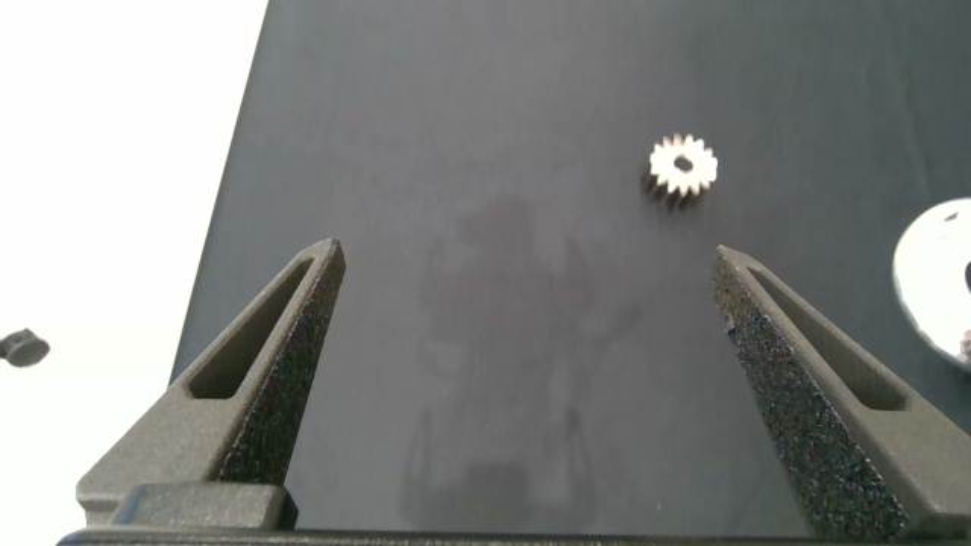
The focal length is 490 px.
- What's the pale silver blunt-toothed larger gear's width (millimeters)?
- The width of the pale silver blunt-toothed larger gear is 49 millimetres.
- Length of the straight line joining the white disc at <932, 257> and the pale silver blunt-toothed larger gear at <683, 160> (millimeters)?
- The 3D distance between the white disc at <932, 257> and the pale silver blunt-toothed larger gear at <683, 160> comes to 197 millimetres.
